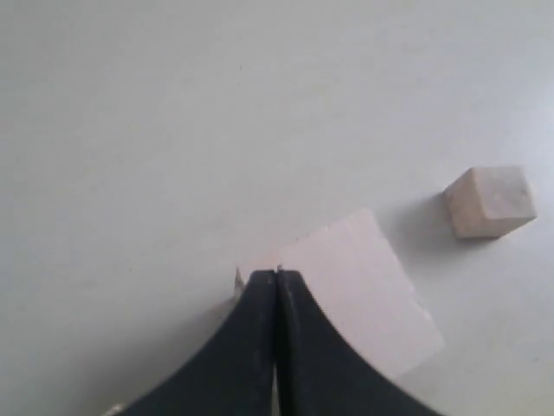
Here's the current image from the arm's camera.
How far in front of the tool tip does the small pale wood cube at pixel [489, 201] sit along the gripper's pointing direction, ignoring sideways offset? -> 16.4 centimetres
Compared with the jaws, is the small pale wood cube at pixel [489, 201] on the left or the right? -> right
